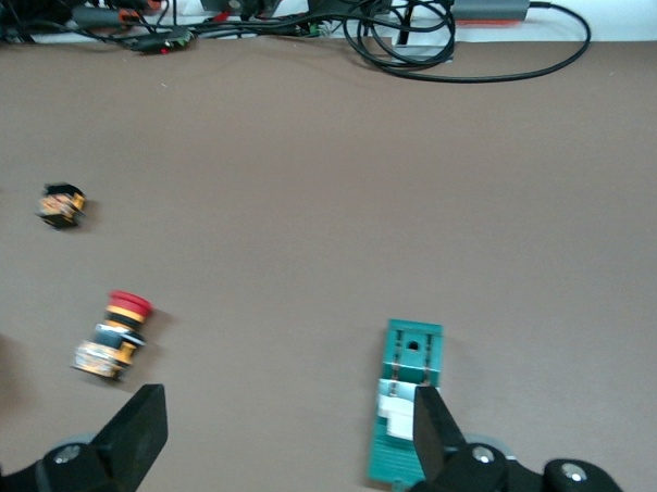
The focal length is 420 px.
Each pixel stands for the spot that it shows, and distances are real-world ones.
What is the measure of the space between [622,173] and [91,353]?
52.2 centimetres

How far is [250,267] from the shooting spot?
16.24 inches

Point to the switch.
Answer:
(411, 393)

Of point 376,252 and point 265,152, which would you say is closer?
point 376,252

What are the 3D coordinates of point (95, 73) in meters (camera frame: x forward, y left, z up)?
(0.625, 0.347, 0.257)

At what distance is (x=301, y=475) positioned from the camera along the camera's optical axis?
31.0cm

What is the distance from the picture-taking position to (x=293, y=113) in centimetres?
52.1

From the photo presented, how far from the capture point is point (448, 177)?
44.0 centimetres

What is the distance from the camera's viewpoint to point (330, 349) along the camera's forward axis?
0.36 metres

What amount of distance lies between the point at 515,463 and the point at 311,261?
31.0 cm

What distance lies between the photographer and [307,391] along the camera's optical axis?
343 mm

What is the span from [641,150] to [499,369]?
28.1 cm

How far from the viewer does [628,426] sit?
30.0 centimetres

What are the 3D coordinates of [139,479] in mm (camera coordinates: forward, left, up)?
(127, 58, -72)

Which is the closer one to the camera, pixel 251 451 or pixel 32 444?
pixel 251 451

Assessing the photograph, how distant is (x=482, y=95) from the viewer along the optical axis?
1.628ft

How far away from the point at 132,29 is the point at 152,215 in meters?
0.39
